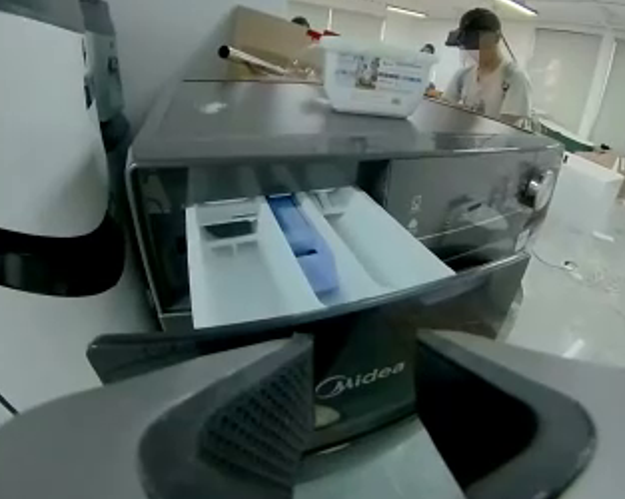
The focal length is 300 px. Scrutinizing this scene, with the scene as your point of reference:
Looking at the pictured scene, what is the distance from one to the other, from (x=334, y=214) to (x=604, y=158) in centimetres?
434.8

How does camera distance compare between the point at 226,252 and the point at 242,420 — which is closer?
the point at 242,420

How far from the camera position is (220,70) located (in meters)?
1.339

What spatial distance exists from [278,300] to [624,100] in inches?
235.22

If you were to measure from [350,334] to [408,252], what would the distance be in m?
0.122

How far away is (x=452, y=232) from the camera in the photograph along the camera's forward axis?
12.63 inches

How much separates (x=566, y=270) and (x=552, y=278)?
0.748 ft

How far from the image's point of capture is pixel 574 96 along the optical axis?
3420 millimetres

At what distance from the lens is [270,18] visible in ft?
4.105

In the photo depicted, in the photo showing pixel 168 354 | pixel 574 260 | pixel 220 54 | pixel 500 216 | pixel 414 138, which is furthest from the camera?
pixel 574 260

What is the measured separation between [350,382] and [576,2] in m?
5.495

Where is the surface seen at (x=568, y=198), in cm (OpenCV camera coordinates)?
(251.6, -39.9, 233.3)

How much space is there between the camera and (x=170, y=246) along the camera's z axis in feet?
0.803

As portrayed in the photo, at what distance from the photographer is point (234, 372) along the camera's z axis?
0.082 metres

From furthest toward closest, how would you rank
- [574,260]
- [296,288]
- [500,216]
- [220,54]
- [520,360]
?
[574,260] > [220,54] > [500,216] > [296,288] > [520,360]

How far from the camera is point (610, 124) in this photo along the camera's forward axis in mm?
3163

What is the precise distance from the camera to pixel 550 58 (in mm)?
3454

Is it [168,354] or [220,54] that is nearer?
[168,354]

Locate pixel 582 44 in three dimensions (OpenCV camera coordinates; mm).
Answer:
(4345, -3155, 2960)

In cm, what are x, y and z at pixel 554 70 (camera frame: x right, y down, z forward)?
(405.4, -287.9, 349.1)

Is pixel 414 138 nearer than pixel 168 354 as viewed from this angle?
No

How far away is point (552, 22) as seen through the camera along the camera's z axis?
10.301ft

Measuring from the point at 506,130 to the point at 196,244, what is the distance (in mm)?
475
